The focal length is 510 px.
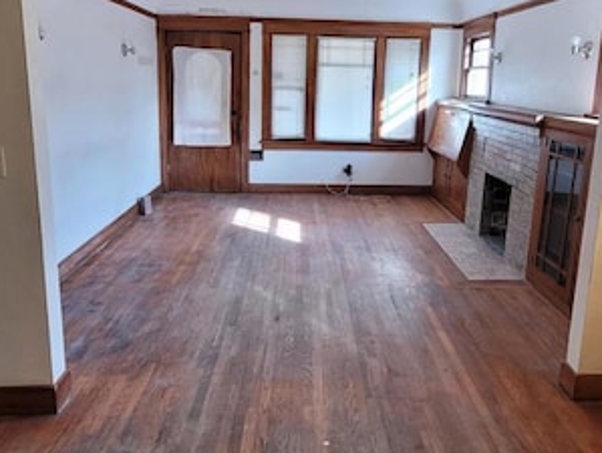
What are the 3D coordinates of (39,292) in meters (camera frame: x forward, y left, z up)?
(2.28, 1.06, -0.25)

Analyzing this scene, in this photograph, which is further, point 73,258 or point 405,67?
point 405,67

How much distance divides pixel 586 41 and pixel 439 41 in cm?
278

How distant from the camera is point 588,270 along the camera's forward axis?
227cm

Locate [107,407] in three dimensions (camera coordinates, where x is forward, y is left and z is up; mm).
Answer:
(2480, 831, -767)

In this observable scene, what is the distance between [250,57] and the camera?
585cm

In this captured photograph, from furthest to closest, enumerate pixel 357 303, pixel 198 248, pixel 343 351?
1. pixel 198 248
2. pixel 357 303
3. pixel 343 351

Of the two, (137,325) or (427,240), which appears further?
(427,240)

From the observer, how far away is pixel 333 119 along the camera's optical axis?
6.14 metres

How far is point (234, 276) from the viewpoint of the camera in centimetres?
385

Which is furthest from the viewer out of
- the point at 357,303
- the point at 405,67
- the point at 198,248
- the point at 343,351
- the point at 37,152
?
the point at 405,67

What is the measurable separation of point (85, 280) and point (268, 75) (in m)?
3.22

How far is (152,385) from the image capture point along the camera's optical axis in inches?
103

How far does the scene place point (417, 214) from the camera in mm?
5496

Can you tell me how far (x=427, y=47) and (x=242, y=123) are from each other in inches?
94.1

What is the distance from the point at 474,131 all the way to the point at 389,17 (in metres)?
1.86

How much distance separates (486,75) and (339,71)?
1738 mm

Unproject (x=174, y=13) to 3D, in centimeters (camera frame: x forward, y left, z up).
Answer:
(564, 140, 243)

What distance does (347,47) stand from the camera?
19.2 feet

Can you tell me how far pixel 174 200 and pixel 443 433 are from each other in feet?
14.5

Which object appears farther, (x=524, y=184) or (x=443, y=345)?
(x=524, y=184)

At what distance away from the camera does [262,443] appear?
2227 mm

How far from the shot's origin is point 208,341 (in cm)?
300
